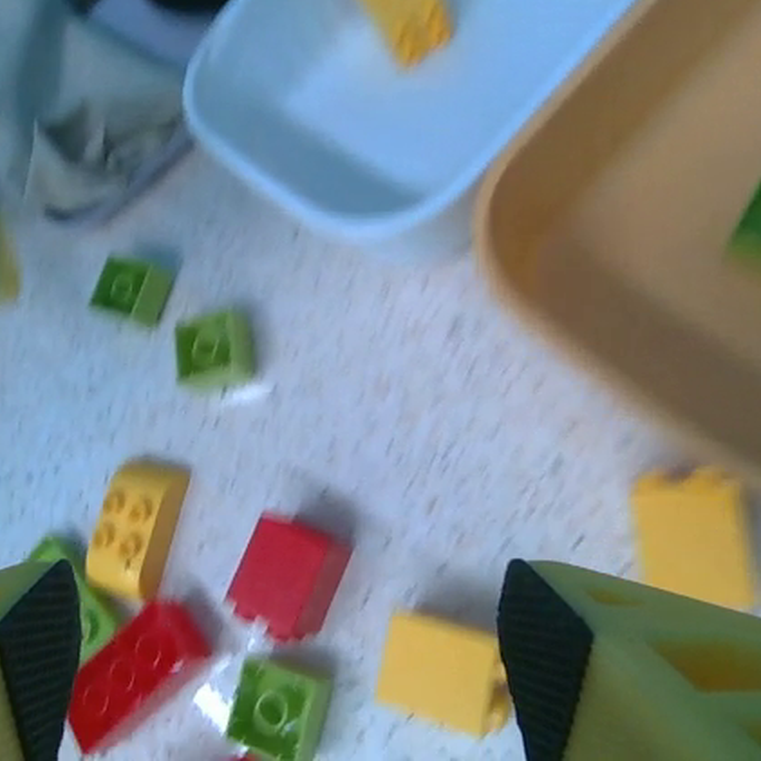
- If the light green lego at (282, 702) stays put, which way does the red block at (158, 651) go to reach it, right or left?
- right
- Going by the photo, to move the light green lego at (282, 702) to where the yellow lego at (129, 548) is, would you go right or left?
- left
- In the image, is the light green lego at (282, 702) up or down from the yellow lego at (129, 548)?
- down
